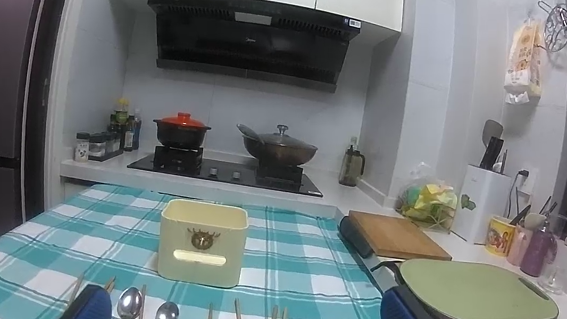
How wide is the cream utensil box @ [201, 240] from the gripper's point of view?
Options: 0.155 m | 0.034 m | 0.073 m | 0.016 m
0.155 m
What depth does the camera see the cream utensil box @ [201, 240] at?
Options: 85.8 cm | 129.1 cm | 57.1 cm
57.1 cm
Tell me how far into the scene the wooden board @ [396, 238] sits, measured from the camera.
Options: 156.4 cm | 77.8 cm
77.8 cm
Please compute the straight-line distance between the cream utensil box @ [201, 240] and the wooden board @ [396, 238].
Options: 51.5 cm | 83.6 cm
51.5 cm
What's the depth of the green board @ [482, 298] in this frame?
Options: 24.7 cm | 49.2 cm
49.2 cm
